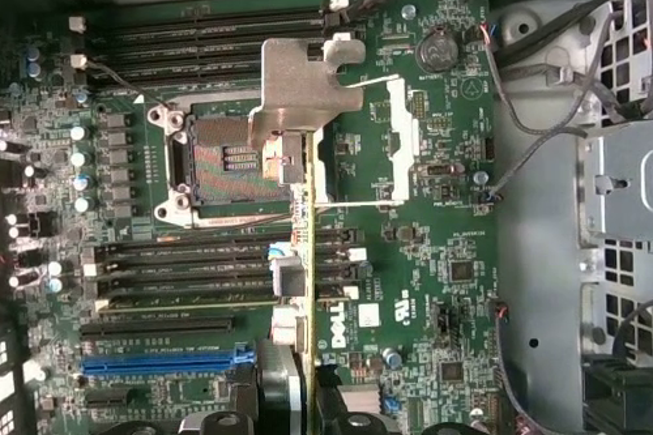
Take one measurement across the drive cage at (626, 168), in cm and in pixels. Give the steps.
Actual span ≈ 4.7 cm
Edges: (626, 124), (626, 241)
Span in pixels = 241 − 124 = 117 px
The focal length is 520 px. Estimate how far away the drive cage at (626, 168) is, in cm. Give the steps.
Distance from the camera = focal length × actual span / span in pixels = 520 × 4.7 / 117 = 20.9 cm
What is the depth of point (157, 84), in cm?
29.4
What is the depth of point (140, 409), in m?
0.31
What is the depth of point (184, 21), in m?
0.29
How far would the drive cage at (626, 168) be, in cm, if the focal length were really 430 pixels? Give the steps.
Distance from the camera = focal length × actual span / span in pixels = 430 × 4.7 / 117 = 17.3 cm
